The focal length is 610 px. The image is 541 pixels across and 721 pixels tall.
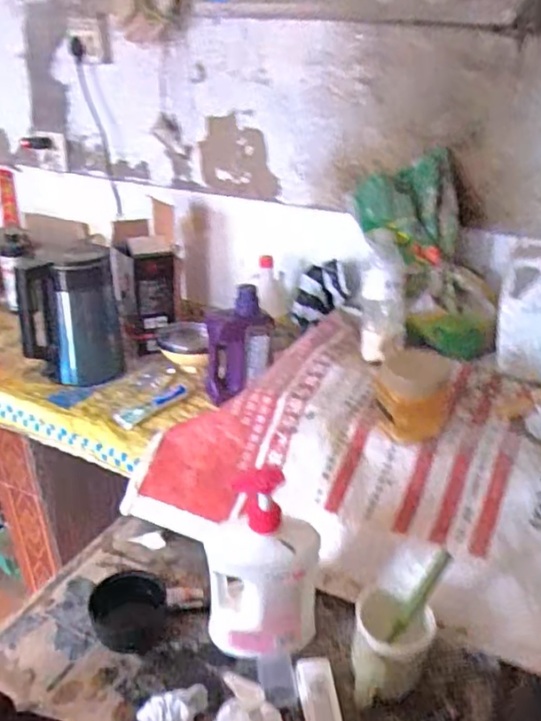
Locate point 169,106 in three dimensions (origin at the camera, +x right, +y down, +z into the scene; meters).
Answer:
(-0.197, -0.490, 1.228)

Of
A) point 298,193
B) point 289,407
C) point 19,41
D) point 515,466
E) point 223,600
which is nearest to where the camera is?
point 223,600

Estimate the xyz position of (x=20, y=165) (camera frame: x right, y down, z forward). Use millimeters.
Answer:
(-605, -468, 1503)

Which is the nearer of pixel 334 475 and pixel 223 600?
pixel 223 600

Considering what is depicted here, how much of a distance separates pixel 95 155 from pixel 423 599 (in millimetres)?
1156

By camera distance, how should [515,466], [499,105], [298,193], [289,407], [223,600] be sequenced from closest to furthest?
[223,600], [515,466], [289,407], [499,105], [298,193]

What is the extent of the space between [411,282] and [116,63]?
729 mm

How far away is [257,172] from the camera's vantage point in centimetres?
121.5

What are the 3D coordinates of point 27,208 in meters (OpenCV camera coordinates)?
(-0.607, -0.374, 1.540)

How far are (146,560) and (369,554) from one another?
1.010ft

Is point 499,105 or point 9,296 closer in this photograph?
point 499,105

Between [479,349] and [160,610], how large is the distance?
65.5 cm

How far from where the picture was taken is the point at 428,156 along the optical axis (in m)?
1.024

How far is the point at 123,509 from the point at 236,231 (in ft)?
2.092

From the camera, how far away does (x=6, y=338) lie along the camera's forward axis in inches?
50.53

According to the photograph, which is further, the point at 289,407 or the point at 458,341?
the point at 458,341

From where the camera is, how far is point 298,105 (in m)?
1.138

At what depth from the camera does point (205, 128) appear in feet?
4.001

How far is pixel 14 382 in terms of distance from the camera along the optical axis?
1147mm

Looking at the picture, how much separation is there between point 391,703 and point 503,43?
0.921 m

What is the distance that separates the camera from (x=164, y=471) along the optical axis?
921 mm

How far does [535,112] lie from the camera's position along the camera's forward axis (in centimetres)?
97.2

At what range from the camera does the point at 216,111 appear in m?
1.225
